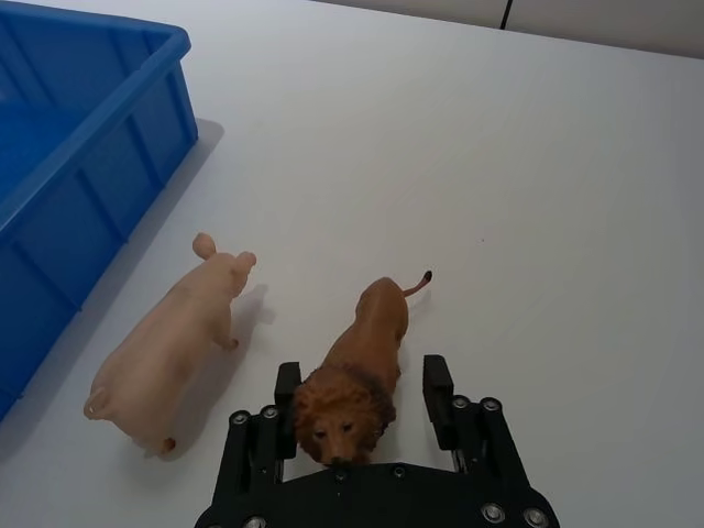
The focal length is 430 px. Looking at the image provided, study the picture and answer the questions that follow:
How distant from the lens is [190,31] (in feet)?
1.359

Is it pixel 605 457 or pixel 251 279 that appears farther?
pixel 251 279

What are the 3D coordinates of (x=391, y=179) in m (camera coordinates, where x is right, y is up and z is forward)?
(0.028, 0.058, 0.295)

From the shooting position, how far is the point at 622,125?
1.125 feet

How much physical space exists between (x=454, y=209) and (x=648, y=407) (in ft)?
0.485

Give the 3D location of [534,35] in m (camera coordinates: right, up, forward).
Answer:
(0.186, 0.231, 0.432)

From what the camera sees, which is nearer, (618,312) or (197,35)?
(618,312)

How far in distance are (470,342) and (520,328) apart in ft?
0.097

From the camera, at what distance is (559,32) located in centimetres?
43.9

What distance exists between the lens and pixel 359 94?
35.7 centimetres

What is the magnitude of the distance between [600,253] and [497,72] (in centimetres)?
21.0

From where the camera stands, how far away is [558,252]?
0.260 meters

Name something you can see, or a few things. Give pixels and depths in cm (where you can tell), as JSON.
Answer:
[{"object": "pale pink pig doll", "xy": [177, 345], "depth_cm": 16.5}, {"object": "reddish-brown lion doll", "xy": [364, 353]}]

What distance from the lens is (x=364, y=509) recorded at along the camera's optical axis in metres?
0.101

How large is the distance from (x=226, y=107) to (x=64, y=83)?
111 mm

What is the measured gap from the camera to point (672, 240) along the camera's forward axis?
26.9cm

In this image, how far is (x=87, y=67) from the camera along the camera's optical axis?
29.1 centimetres
